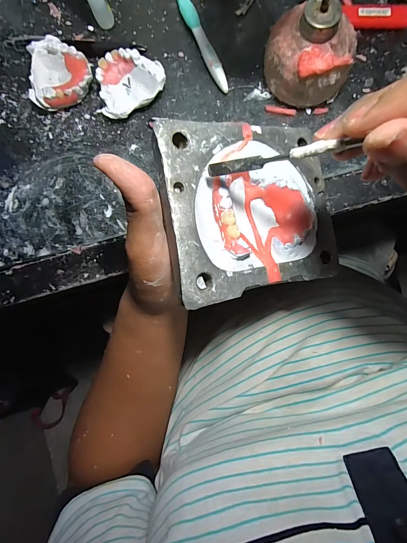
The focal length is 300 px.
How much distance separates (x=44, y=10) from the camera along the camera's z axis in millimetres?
299

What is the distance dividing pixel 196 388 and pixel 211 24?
14.59 inches

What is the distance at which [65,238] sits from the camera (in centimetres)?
28.5

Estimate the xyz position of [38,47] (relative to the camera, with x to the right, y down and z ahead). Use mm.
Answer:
(-156, -214, 272)

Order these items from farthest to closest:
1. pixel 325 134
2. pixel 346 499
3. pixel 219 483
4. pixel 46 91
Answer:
pixel 46 91, pixel 219 483, pixel 346 499, pixel 325 134

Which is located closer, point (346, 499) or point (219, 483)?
point (346, 499)

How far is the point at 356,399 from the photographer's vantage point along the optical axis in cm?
23.4

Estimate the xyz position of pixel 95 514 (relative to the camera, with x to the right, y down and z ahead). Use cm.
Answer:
(-9.0, 20.4, 27.3)

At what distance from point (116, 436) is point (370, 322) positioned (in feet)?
0.874

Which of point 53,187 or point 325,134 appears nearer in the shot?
point 325,134

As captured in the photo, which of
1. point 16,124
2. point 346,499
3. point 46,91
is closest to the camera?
point 346,499

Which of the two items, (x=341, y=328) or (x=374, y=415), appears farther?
(x=341, y=328)

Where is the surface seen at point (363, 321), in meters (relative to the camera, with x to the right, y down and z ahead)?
(0.152, 0.046, 0.277)

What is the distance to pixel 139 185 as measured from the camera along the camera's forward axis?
0.553 ft

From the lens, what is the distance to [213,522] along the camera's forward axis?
193 mm

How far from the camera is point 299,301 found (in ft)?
0.949

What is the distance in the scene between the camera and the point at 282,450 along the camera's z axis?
0.213 m

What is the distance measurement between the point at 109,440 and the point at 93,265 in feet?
0.548

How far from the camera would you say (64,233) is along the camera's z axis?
0.286m

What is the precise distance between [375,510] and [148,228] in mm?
203

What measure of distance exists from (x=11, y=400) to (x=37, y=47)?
37.64 inches

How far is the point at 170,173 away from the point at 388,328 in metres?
0.249

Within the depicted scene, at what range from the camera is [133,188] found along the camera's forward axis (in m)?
0.167
